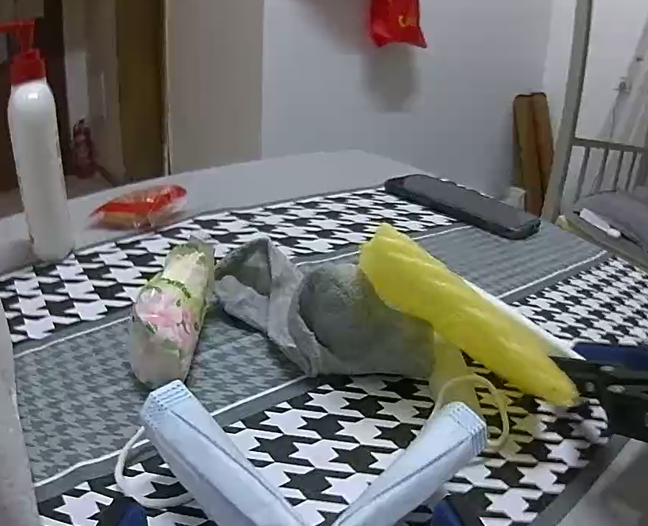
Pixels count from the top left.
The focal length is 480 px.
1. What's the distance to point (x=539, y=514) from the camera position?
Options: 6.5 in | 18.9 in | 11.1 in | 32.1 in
6.5 in
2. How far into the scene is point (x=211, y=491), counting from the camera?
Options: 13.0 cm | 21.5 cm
13.0 cm
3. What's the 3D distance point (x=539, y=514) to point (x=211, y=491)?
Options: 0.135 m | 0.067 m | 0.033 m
0.135 m
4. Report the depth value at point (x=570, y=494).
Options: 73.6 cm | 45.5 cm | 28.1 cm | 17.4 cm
17.4 cm
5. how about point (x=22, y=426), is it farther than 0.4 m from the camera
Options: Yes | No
No
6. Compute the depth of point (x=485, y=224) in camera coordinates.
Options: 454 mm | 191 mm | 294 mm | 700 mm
454 mm
